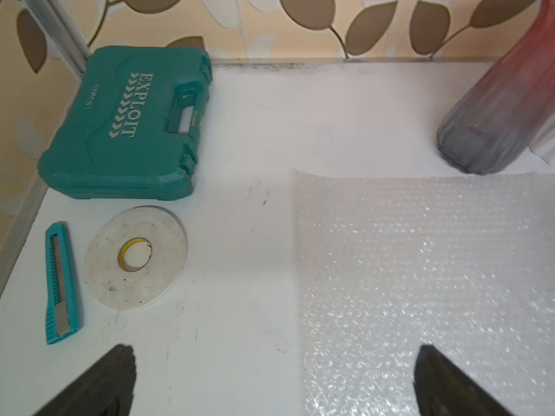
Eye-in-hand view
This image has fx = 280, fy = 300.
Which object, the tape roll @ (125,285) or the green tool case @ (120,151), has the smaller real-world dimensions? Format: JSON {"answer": "tape roll"}
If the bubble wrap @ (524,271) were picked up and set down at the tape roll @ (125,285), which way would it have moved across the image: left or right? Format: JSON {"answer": "left"}
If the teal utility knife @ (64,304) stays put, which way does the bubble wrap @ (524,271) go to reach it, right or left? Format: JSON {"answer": "left"}
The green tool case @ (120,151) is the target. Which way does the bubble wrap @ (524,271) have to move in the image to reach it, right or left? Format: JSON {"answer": "left"}
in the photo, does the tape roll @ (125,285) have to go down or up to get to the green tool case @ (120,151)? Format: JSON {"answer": "up"}
